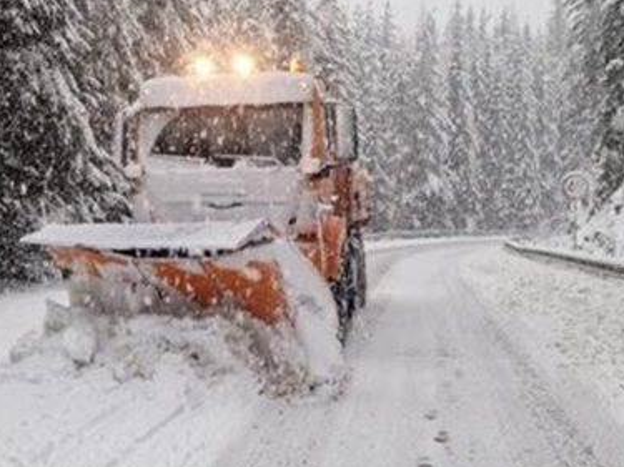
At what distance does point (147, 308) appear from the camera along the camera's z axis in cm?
711

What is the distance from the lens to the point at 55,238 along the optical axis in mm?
7072

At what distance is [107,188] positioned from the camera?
17.8 m

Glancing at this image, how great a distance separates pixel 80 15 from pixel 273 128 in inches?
412

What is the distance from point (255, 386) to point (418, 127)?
1860 inches

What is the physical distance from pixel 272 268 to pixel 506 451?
2.29m

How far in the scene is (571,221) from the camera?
32125mm

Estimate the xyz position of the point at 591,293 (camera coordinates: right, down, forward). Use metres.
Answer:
(4.20, 0.91, 13.52)

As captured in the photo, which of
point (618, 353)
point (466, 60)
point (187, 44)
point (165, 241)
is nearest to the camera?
point (165, 241)

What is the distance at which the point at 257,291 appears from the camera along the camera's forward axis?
671cm

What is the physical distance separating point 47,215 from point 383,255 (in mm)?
16286

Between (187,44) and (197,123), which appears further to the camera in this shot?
(187,44)

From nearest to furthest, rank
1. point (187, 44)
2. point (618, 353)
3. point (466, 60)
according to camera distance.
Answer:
point (618, 353) < point (187, 44) < point (466, 60)

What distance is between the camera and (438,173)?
54.8m

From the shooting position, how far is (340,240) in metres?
9.19

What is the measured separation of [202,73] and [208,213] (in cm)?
173

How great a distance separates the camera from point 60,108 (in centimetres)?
1574

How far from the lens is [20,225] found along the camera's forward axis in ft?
52.9

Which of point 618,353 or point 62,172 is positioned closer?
point 618,353

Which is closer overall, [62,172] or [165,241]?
[165,241]

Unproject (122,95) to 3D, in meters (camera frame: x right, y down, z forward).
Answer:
(-4.47, -3.26, 20.28)

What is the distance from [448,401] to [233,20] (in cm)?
3334

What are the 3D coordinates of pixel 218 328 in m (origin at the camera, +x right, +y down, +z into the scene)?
(-0.73, 0.74, 6.73)
